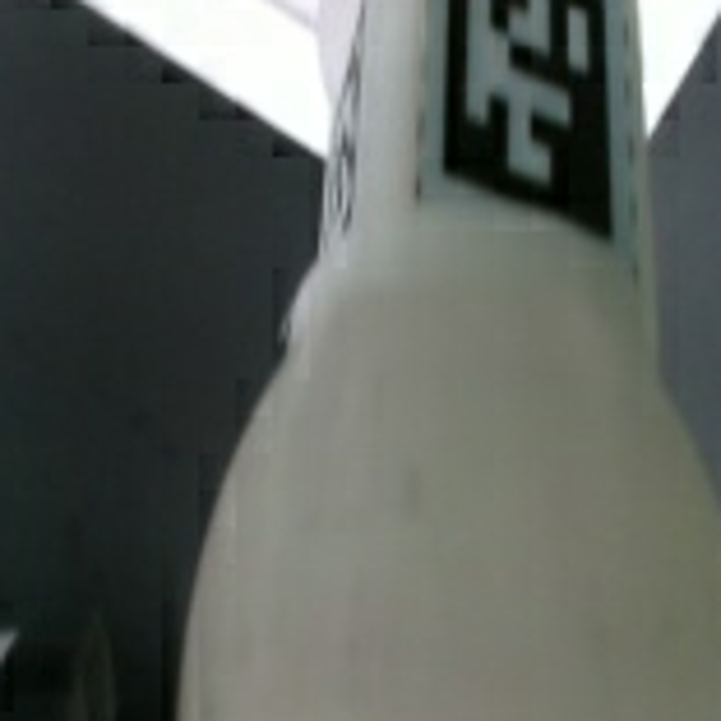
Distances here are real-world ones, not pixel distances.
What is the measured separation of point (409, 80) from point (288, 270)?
0.176m

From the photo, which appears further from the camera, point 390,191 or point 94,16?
point 94,16

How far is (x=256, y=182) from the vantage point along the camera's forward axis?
0.771 feet

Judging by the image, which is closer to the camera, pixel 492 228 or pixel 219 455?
pixel 492 228

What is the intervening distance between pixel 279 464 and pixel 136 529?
29.5 cm

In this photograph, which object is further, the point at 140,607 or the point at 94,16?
the point at 140,607

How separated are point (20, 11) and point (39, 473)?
149 mm

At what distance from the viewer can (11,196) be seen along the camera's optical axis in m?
0.250

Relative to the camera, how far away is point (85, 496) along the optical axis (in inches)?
13.16

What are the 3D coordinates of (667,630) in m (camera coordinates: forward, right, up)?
(0.058, 0.024, -0.012)

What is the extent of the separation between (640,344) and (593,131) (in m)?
0.016

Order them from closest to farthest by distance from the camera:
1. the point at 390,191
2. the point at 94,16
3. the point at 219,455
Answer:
the point at 390,191 → the point at 94,16 → the point at 219,455

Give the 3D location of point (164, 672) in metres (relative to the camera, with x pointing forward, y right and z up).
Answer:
(0.410, -0.107, -0.096)

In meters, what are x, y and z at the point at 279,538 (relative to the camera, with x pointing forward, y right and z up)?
(0.062, -0.007, -0.008)

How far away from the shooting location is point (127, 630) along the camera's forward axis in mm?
390

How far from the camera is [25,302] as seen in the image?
0.276 m

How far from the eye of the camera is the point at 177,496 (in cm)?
32.7

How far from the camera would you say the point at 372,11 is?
8.8 cm

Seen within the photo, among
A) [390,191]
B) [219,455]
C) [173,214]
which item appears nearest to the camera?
[390,191]

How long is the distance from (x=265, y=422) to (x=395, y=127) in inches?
0.90

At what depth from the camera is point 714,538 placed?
6.5 cm

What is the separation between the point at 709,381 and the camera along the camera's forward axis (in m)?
0.256
